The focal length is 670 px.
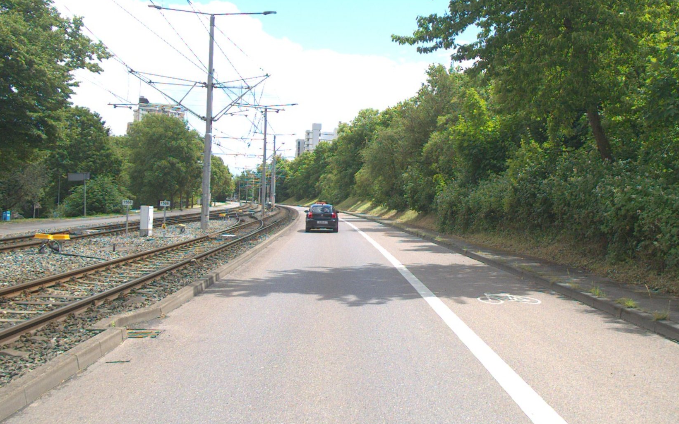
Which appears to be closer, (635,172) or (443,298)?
(443,298)

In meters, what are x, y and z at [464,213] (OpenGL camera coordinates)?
(5.29, -0.05, -28.09)

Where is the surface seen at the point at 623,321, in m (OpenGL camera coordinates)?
(3.80, -1.39, -8.82)

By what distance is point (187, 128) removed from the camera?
3114 inches

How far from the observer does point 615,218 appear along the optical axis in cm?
1332

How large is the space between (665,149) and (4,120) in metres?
29.6

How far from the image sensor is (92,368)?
621cm

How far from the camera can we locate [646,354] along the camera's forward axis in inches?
273

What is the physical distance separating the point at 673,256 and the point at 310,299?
6.20 meters

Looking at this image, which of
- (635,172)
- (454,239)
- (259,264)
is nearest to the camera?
(635,172)

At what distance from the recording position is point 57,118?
35.2 metres

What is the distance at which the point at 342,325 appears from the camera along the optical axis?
8.48 m

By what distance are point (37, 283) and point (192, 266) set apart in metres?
4.83

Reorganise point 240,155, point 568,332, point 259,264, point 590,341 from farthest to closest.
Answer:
point 240,155
point 259,264
point 568,332
point 590,341

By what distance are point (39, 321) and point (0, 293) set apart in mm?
4025

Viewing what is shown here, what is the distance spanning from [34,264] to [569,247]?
41.1 ft

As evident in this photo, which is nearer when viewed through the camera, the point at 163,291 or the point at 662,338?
the point at 662,338

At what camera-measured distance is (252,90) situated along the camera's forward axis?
34603 millimetres

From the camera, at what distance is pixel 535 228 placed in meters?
20.3

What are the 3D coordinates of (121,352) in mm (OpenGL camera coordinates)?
(-2203, -1353, -6856)

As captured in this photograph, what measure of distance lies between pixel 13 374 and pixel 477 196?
22.8 meters

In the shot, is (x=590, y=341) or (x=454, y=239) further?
(x=454, y=239)

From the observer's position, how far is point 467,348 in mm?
7123
